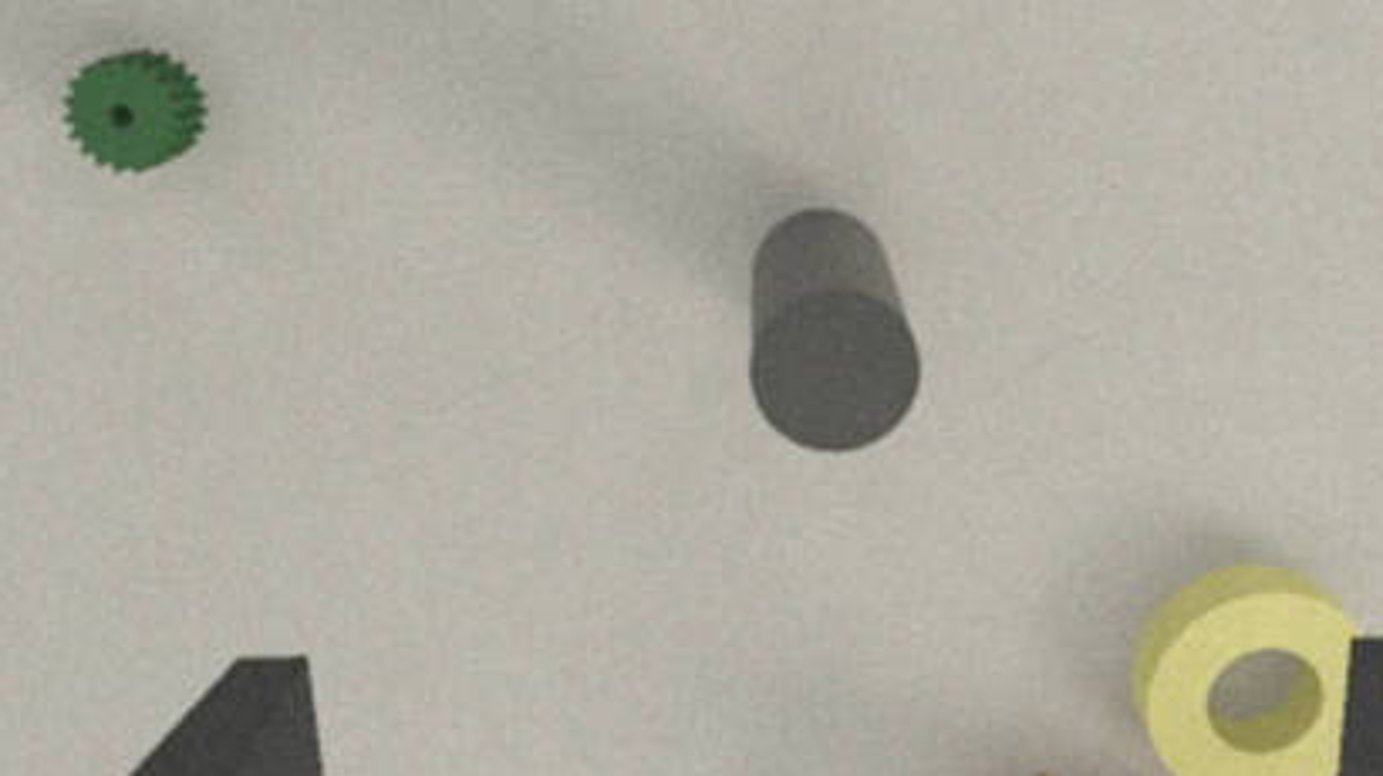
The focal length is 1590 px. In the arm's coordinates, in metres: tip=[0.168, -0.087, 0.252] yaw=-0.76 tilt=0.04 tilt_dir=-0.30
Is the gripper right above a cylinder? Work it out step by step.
Cylinder: pixel (828, 335)
Going straight down, the gripper lands at: (785, 186)
Error right in the image ≈ 0.007 m
Error up in the image ≈ -0.016 m
Image right, in the arm's axes = (cos(yaw), sin(yaw)) = (cos(-0.76), sin(-0.76)) = (0.725, -0.689)
Image up, in the arm's axes = (-sin(yaw), cos(yaw)) = (0.689, 0.725)
Move = error right × image right + error up × image up = 0.007 × (0.725, -0.689) + (-0.016) × (0.689, 0.725) = (-0.006, -0.016) m
New position = tip + move = (0.168, -0.087) + (-0.006, -0.016) = (0.162, -0.103) m
Length of the move = √((-0.006)² + (-0.016)²) = 0.017 m
Lined up (within 0.02 m)? 0.017 < 0.02, so yes
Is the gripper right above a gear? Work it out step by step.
Gear: pixel (136, 109)
Going straight down, the gripper lands at: (785, 186)
Error right in the image ≈ -0.150 m
Error up in the image ≈ 0.026 m
Image right, in the arm's axes = (cos(yaw), sin(yaw)) = (cos(-0.76), sin(-0.76)) = (0.725, -0.689)
Image up, in the arm's axes = (-sin(yaw), cos(yaw)) = (0.689, 0.725)
Move = error right × image right + error up × image up = -0.150 × (0.725, -0.689) + 0.026 × (0.689, 0.725) = (-0.091, 0.122) m
New position = tip + move = (0.168, -0.087) + (-0.091, 0.122) = (0.077, 0.035) m
Length of the move = √((-0.091)² + 0.122²) = 0.152 m
Lined up (within 0.02 m)? 0.152 ≥ 0.02, so no
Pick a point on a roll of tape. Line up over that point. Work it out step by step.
Roll of tape: pixel (1212, 635)
Going straight down, the gripper lands at: (785, 186)
Error right in the image ≈ 0.110 m
Error up in the image ≈ -0.119 m
Image right, in the arm's axes = (cos(yaw), sin(yaw)) = (cos(-0.76), sin(-0.76)) = (0.725, -0.689)
Image up, in the arm's axes = (-sin(yaw), cos(yaw)) = (0.689, 0.725)
Move = error right × image right + error up × image up = 0.110 × (0.725, -0.689) + (-0.119) × (0.689, 0.725) = (-0.002, -0.162) m
New position = tip + move = (0.168, -0.087) + (-0.002, -0.162) = (0.166, -0.249) m
Length of the move = √((-0.002)² + (-0.162)²) = 0.162 m
Lined up to begin with (within 0.02 m)? 0.162 ≥ 0.02, so no
